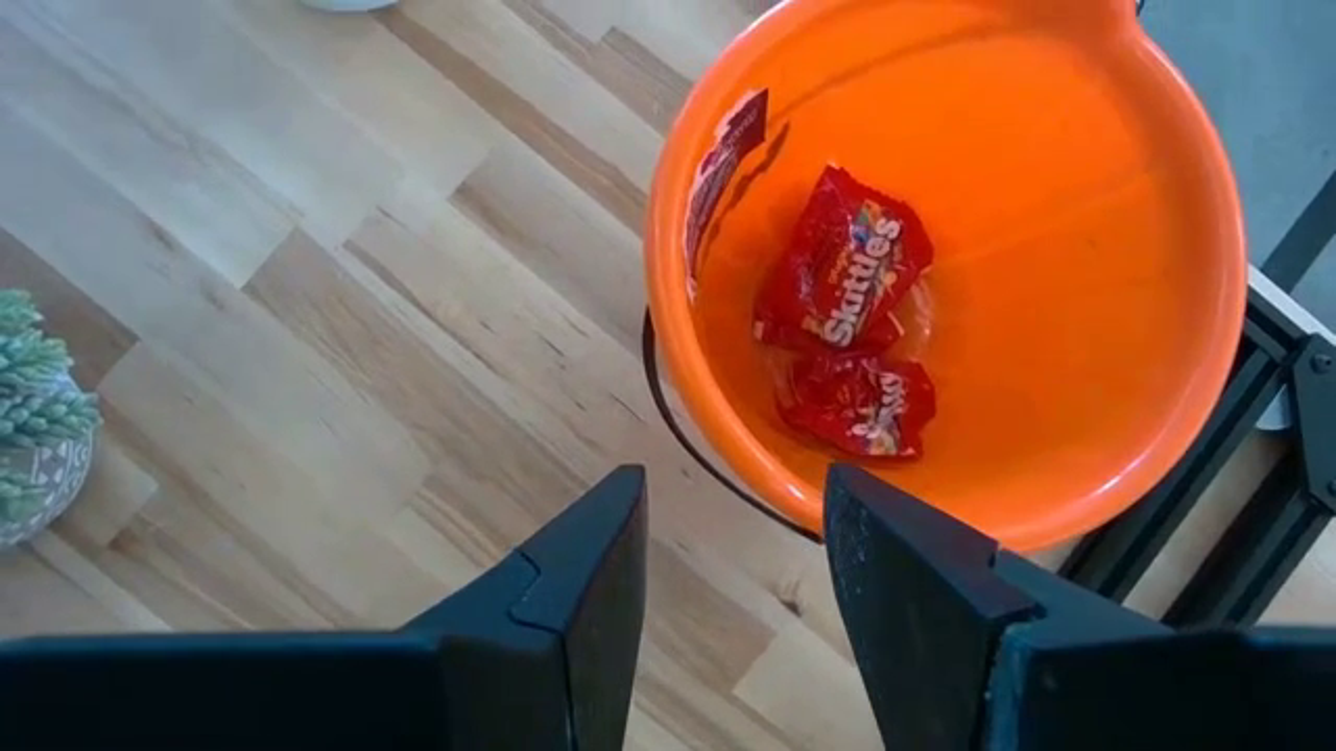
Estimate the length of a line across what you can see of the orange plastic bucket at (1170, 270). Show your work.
Real size ≈ 16.8 cm
Opposite edges: (648, 276), (1245, 276)
Apparent size = 1245 - 648 = 597 px
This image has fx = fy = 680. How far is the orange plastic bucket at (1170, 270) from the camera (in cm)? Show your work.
Distance from the camera = focal length × real size / apparent size = 680 × 16.8 / 597 = 19.1 cm
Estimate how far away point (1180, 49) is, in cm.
125.5
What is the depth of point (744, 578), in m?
0.31
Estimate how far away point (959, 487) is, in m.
0.22
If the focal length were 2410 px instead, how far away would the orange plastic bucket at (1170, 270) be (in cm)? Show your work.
Distance from the camera = focal length × real size / apparent size = 2410 × 16.8 / 597 = 67.8 cm
